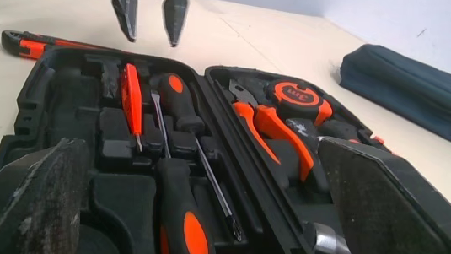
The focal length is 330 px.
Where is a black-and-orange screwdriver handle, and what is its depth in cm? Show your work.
Pixel: (187, 251)
Opposite edges: (160, 239), (205, 230)
Size in pixels = √((205 − 160)² + (239 − 230)²) = 46 px
True size ≈ 2.3 cm
Distance from the camera = focal length × true size ÷ size in pixels = 330 × 2.3 ÷ 46 = 16.5 cm
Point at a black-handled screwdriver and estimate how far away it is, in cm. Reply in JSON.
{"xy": [176, 95], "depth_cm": 27.6}
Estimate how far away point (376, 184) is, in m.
0.071
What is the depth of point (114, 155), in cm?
20.8
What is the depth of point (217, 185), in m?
0.203
